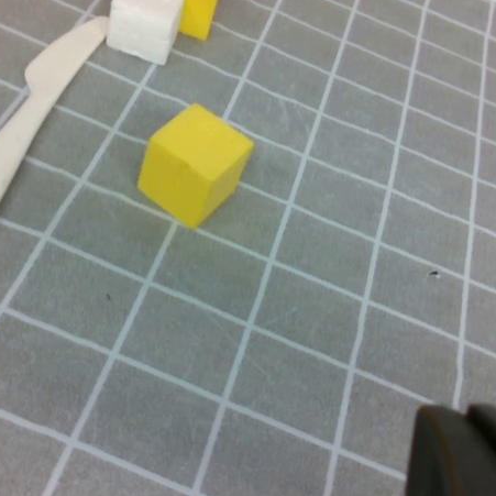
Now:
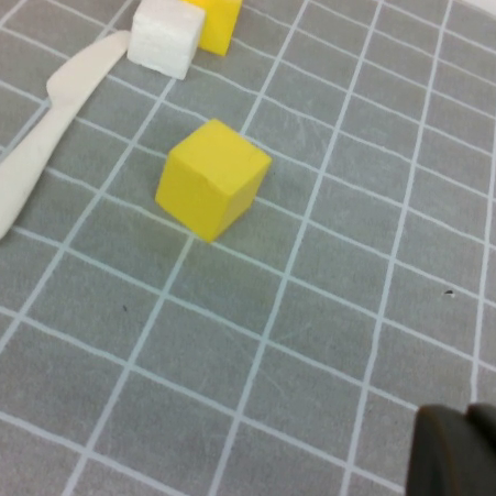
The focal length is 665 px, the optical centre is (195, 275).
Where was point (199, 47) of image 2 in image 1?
[180, 32]
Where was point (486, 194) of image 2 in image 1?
[471, 174]
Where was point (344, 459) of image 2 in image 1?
[331, 441]
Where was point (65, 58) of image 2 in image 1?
[43, 46]
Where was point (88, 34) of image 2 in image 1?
[66, 21]
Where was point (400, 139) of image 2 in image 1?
[384, 120]
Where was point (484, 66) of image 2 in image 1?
[467, 46]
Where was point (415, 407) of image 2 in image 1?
[401, 388]
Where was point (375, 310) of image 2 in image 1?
[361, 293]
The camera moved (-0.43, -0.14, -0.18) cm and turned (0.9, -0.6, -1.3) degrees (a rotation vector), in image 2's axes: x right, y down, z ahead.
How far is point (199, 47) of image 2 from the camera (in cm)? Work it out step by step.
In image 1: (180, 32)
Lens distortion: small
Corrected for the turn = (180, 32) rotated by (-0.9, 0.6, 1.3) degrees = (192, 44)
Shift in x = 192 - 199 = -7 px, too small to triangulate
Estimated depth ~ 39.8 cm
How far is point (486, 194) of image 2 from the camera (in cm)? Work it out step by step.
In image 1: (471, 174)
Lens distortion: small
Corrected for the turn = (471, 174) rotated by (-0.9, 0.6, 1.3) degrees = (481, 191)
Shift in x = 481 - 486 = -5 px, too small to triangulate
Estimated depth ~ 38.9 cm
